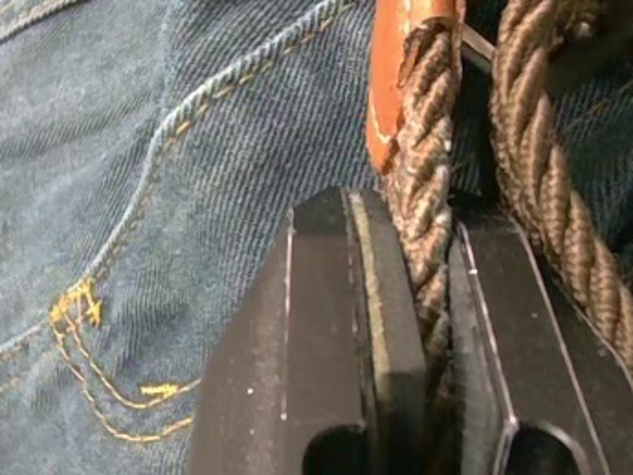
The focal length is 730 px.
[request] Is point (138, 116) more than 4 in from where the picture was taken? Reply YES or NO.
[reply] YES.
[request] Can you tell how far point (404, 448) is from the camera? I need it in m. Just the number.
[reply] 0.063
